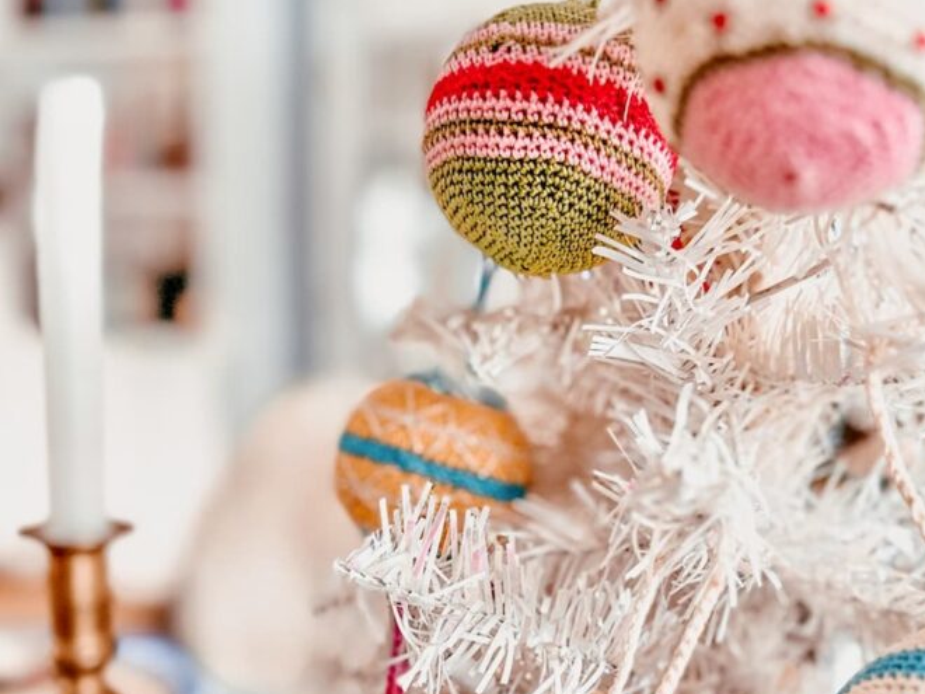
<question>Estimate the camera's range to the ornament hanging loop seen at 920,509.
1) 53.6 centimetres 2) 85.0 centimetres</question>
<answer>1)</answer>
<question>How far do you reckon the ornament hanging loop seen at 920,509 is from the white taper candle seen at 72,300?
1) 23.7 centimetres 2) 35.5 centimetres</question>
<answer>2)</answer>
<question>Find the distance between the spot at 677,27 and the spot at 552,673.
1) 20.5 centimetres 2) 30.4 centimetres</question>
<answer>1)</answer>
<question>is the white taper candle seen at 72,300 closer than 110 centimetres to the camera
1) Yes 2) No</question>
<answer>1)</answer>
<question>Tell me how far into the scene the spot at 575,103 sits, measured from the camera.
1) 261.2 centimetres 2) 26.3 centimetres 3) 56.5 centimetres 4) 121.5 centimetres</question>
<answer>3)</answer>
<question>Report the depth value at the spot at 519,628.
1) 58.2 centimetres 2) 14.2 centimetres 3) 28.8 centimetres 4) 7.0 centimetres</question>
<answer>1)</answer>
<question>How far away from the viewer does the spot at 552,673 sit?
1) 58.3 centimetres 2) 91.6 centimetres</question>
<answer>1)</answer>
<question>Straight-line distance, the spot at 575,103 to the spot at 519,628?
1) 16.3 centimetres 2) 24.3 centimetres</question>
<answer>1)</answer>
